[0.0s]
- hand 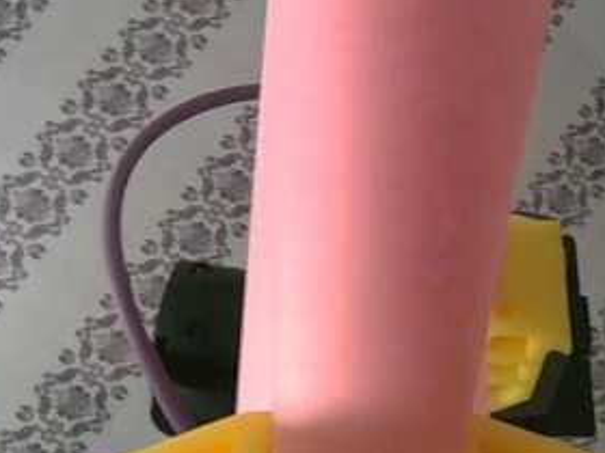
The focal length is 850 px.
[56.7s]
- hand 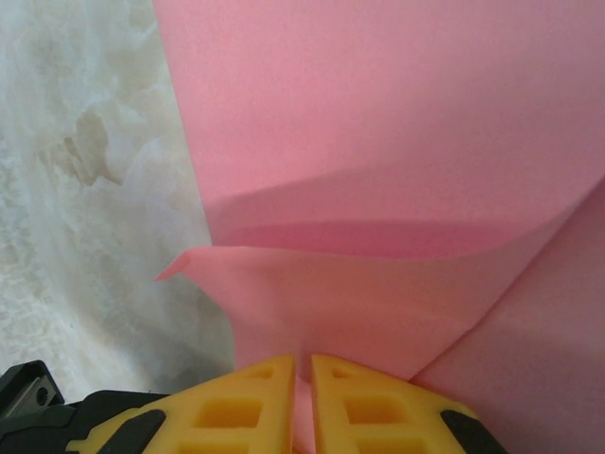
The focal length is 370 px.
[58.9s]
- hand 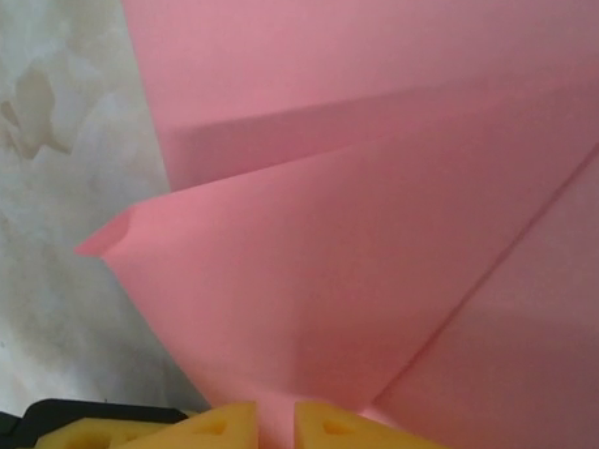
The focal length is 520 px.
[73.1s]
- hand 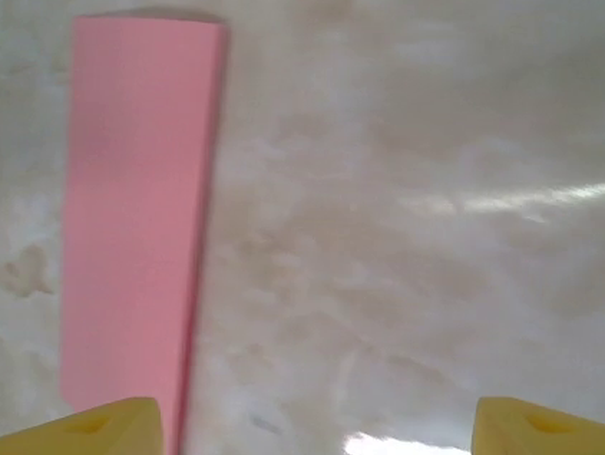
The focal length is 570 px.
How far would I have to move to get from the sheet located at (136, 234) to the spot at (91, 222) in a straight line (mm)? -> 31 mm.
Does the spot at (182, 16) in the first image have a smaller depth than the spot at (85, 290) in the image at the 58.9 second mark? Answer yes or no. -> No.
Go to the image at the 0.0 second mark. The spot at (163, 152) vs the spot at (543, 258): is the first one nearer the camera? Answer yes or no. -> No.
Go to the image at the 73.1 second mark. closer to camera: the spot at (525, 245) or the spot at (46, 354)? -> The spot at (525, 245).
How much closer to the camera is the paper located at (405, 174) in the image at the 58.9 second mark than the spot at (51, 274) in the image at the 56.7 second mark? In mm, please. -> 129 mm.
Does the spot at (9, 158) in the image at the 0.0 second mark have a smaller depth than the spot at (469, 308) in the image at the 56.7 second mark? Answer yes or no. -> No.
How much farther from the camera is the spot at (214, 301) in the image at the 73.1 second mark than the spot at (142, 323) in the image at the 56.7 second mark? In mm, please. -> 68 mm.
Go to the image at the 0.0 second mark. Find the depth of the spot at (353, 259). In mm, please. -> 66 mm.
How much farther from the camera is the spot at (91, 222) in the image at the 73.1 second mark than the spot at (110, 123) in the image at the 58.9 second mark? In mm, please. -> 125 mm.
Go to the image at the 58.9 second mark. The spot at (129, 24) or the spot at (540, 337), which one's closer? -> The spot at (540, 337).
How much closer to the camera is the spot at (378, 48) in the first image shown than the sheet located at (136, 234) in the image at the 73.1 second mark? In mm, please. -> 180 mm.
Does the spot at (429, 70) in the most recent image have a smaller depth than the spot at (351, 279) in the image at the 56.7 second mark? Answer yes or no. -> No.
